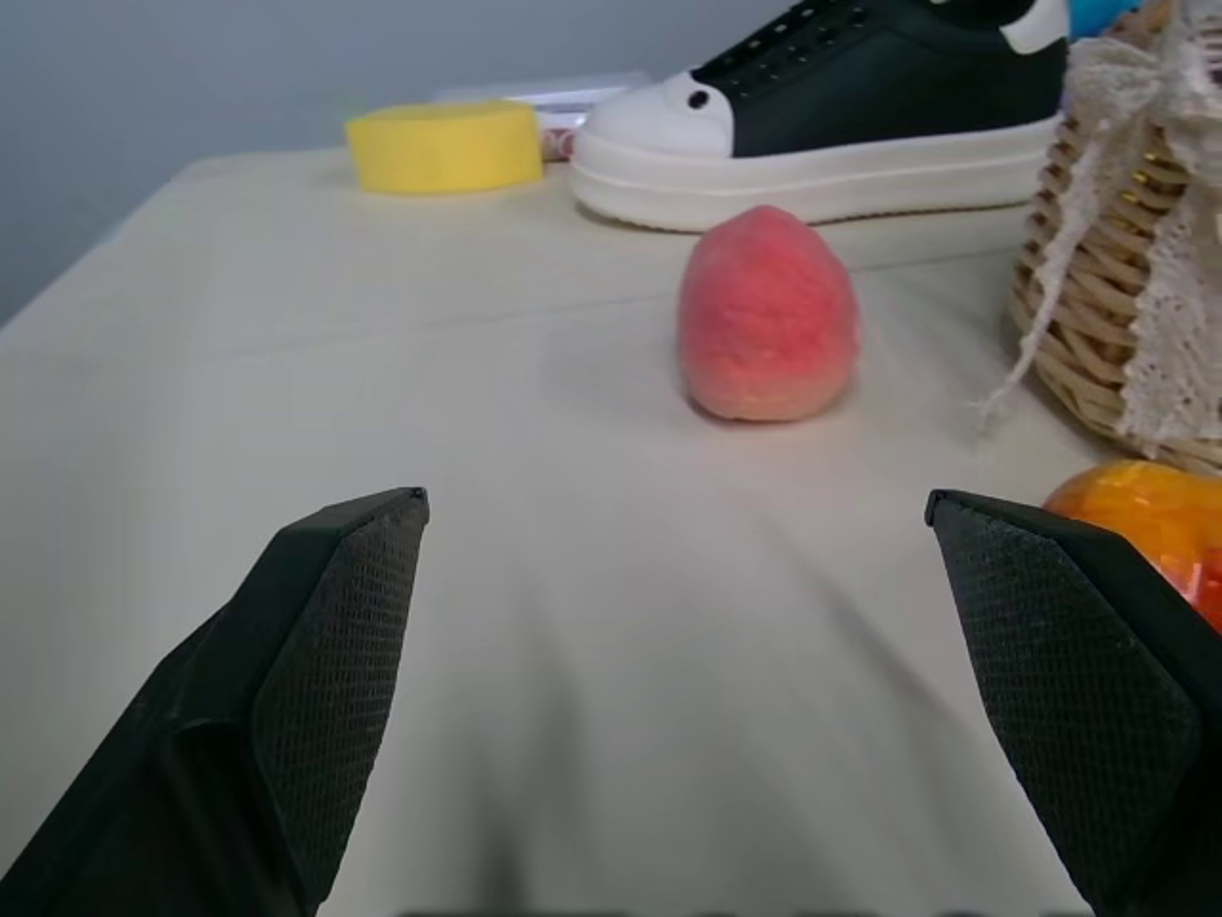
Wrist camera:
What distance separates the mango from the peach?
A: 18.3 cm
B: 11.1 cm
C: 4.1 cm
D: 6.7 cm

B

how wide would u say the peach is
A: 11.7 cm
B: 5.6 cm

B

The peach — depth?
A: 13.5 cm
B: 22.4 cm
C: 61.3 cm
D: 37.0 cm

B

